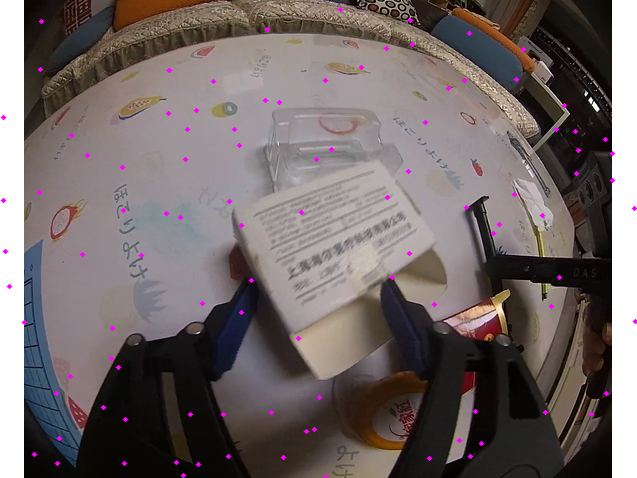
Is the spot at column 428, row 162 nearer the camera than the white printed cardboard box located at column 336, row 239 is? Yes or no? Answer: No.
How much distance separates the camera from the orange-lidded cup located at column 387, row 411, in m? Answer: About 0.083 m.
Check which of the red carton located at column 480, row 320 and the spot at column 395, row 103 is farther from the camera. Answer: The spot at column 395, row 103.
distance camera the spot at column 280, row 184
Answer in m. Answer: About 0.154 m.
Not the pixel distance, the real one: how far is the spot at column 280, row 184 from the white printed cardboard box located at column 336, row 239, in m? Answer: About 0.074 m.
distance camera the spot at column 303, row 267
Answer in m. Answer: About 0.091 m.
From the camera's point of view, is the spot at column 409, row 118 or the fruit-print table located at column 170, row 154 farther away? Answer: The spot at column 409, row 118.
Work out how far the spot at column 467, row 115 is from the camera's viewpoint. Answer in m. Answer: About 0.308 m.
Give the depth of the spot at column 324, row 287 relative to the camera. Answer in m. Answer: About 0.089 m.
